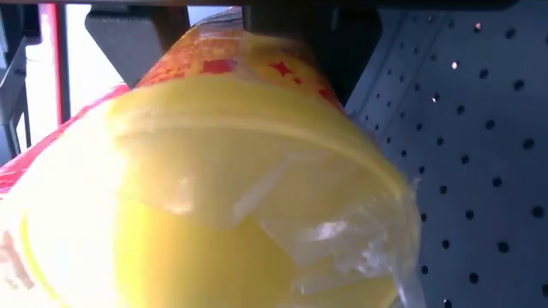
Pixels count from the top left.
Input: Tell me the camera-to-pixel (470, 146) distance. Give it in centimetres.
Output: 16.8 centimetres.
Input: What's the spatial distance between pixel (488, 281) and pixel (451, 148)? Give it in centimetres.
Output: 7.7 centimetres.
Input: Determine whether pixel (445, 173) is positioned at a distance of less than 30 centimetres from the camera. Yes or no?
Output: Yes.
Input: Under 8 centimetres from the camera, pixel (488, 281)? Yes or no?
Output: No.
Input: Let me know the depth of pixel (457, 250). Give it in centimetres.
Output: 16.3 centimetres.
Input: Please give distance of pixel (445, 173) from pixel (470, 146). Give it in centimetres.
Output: 2.2 centimetres.
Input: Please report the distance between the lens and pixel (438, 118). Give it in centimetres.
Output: 19.5 centimetres.
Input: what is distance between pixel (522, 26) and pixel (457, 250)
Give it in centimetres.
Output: 12.9 centimetres.
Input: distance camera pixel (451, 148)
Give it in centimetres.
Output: 18.0 centimetres.
